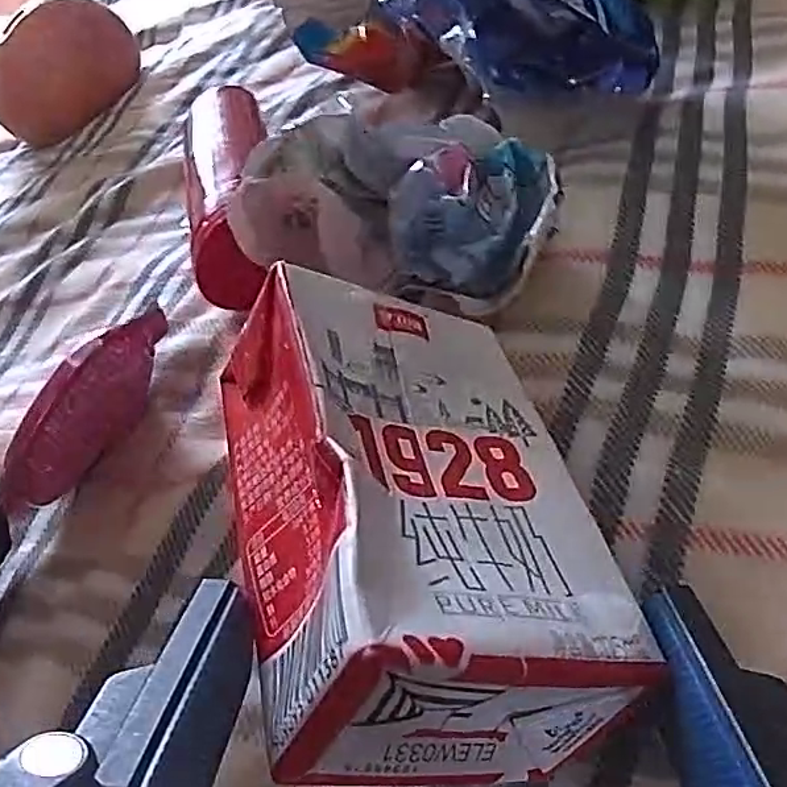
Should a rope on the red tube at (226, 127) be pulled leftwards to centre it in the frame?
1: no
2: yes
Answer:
1: no
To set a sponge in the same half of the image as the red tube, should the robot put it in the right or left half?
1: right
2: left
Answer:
2: left
